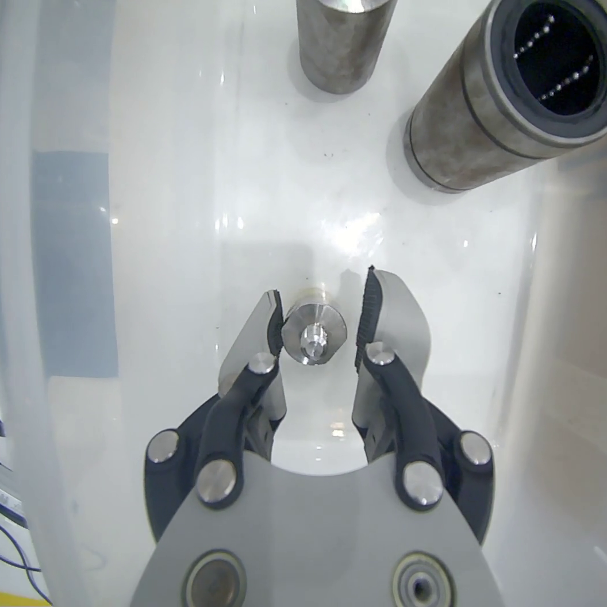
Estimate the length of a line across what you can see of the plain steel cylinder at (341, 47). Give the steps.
Actual size ≈ 3.4 cm
Opposite edges: (299, 47), (381, 47)
Size in the image = 381 - 299 = 82 px
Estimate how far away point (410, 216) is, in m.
0.143
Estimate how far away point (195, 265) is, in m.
0.140
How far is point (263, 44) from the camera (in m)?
0.128
